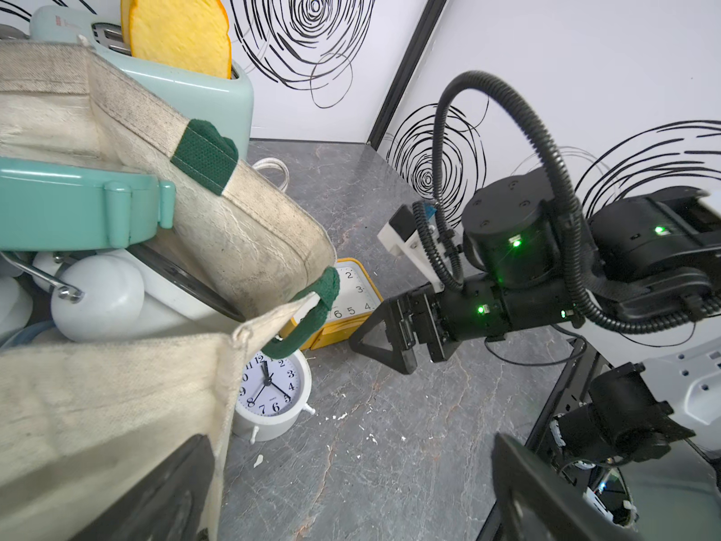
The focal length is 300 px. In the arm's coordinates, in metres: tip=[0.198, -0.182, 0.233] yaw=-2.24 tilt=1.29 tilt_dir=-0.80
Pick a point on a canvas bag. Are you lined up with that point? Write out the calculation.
Canvas bag: at (50, 425)
Going straight down, the gripper lands at: (238, 540)
Gap right in the image ≈ -0.090 m
Gap up in the image ≈ 0.005 m
Image right, in the arm's axes = (cos(yaw), sin(yaw)) = (cos(-2.24), sin(-2.24)) = (-0.620, -0.784)
Image up, in the arm's axes = (-sin(yaw), cos(yaw)) = (0.784, -0.620)
Move = gap right * image right + gap up * image up = -0.090 * (-0.620, -0.784) + 0.005 * (0.784, -0.620) = (0.060, 0.067) m
Goal = tip + move = (0.198, -0.182) + (0.060, 0.067) = (0.258, -0.115) m
Length of the move = sqrt(0.060^2 + 0.067^2) = 0.090 m
Lined up (within 0.02 m)? 0.090 >= 0.02, so no
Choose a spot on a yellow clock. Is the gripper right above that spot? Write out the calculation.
Yellow clock: at (359, 297)
Going straight down, the gripper lands at: (238, 540)
Gap right in the image ≈ 0.099 m
Gap up in the image ≈ 0.249 m
Image right, in the arm's axes = (cos(yaw), sin(yaw)) = (cos(-2.24), sin(-2.24)) = (-0.620, -0.784)
Image up, in the arm's axes = (-sin(yaw), cos(yaw)) = (0.784, -0.620)
Move = gap right * image right + gap up * image up = 0.099 * (-0.620, -0.784) + 0.249 * (0.784, -0.620) = (0.134, -0.232) m
Goal = tip + move = (0.198, -0.182) + (0.134, -0.232) = (0.332, -0.414) m
Length of the move = sqrt(0.134^2 + (-0.232)^2) = 0.268 m
Lined up (within 0.02 m)? 0.268 >= 0.02, so no
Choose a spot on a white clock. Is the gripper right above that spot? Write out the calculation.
White clock: at (275, 380)
Going straight down, the gripper lands at: (238, 540)
Gap right in the image ≈ 0.004 m
Gap up in the image ≈ 0.116 m
Image right, in the arm's axes = (cos(yaw), sin(yaw)) = (cos(-2.24), sin(-2.24)) = (-0.620, -0.784)
Image up, in the arm's axes = (-sin(yaw), cos(yaw)) = (0.784, -0.620)
Move = gap right * image right + gap up * image up = 0.004 * (-0.620, -0.784) + 0.116 * (0.784, -0.620) = (0.088, -0.075) m
Goal = tip + move = (0.198, -0.182) + (0.088, -0.075) = (0.286, -0.257) m
Length of the move = sqrt(0.088^2 + (-0.075)^2) = 0.116 m
Lined up (within 0.02 m)? 0.116 >= 0.02, so no
